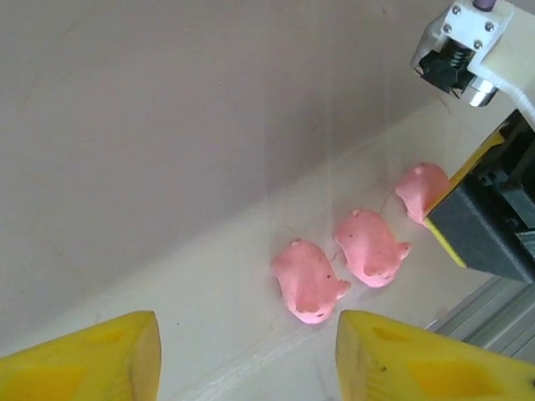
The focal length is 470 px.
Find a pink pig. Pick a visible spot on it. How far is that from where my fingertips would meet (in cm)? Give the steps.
Where the fingertips would meet: pixel (248, 334), depth ≈ 9.4 cm
Pink pig: pixel (375, 256), depth ≈ 25.9 cm
Forward = object depth - fingertip depth = 25.9 - 9.4 = 16.5 cm
Right of the fingertips ≈ 7.4 cm
Down from the fingertips ≈ 1.8 cm
Total distance = √(forward² + right² + down²) = √(16.5² + 7.4² + 1.8²) = 18.2 cm
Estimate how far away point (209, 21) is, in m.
0.274
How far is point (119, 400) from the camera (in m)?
0.068
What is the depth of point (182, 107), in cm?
26.0
